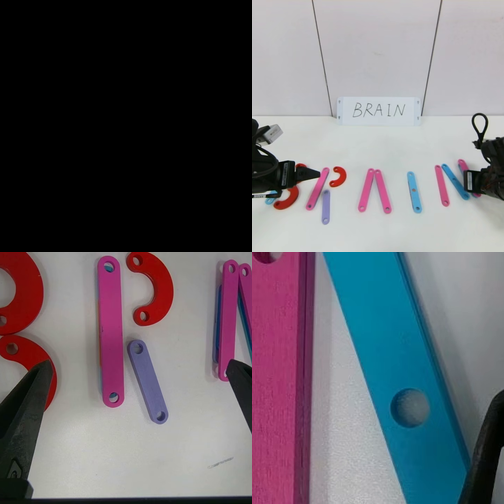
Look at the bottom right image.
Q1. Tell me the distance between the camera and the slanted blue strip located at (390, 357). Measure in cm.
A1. Roughly 13.6 cm.

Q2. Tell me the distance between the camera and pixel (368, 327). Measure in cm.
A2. Roughly 13.9 cm.

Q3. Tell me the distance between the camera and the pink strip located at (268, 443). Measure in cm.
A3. Roughly 14.7 cm.

